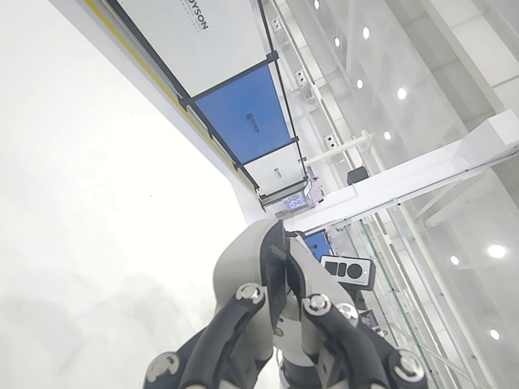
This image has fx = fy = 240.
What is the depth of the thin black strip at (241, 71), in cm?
180.3
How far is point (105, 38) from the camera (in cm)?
131.4
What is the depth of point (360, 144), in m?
4.782
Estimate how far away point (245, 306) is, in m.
0.087
